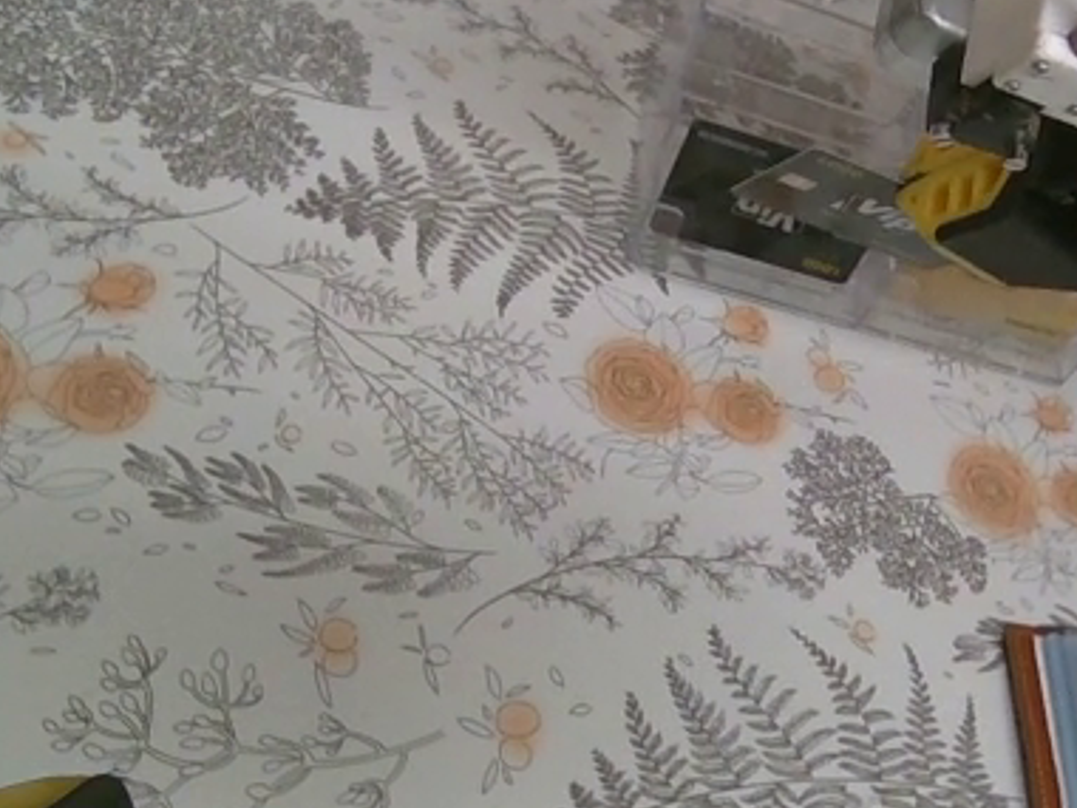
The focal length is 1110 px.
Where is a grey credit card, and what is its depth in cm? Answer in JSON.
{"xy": [823, 191], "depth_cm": 42.2}
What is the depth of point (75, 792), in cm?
8.6
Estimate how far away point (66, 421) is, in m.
0.325
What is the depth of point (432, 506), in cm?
35.0
